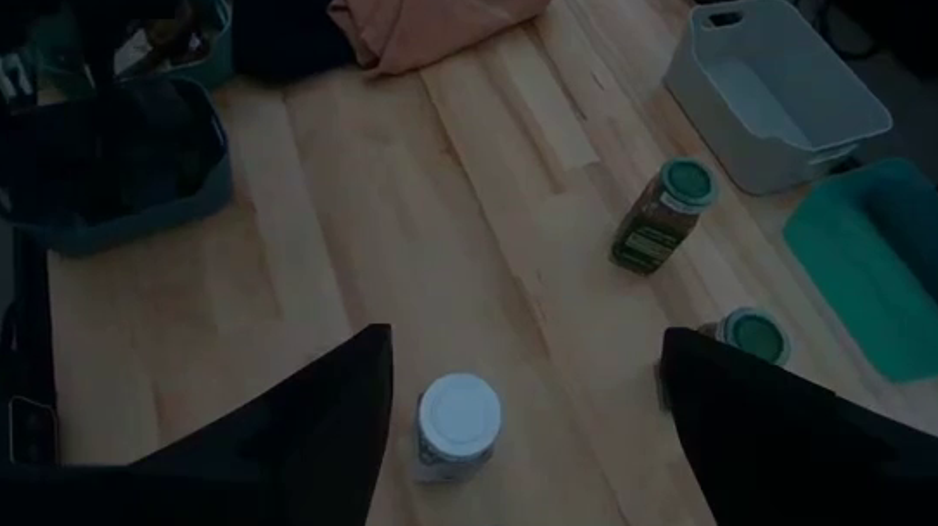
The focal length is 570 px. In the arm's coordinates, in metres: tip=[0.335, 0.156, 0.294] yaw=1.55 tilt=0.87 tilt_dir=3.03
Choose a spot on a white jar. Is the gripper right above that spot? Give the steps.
White jar: at (457, 421)
Going straight down, the gripper lands at: (447, 498)
Gap right in the picture ≈ -0.002 m
Gap up in the picture ≈ 0.029 m
Picture right, in the arm's axes = (cos(yaw), sin(yaw)) = (cos(1.55), sin(1.55)) = (0.021, 1.000)
Picture up, in the arm's axes = (-sin(yaw), cos(yaw)) = (-1.000, 0.021)
Move = gap right × picture right + gap up × picture up = -0.002 × (0.021, 1.000) + 0.029 × (-1.000, 0.021) = (-0.029, -0.001) m
Target = tip + move = (0.335, 0.156) + (-0.029, -0.001) = (0.306, 0.155) m
Distance to move = √((-0.029)² + (-0.001)²) = 0.029 m
Lined up (within 0.02 m)? 0.029 ≥ 0.02, so no
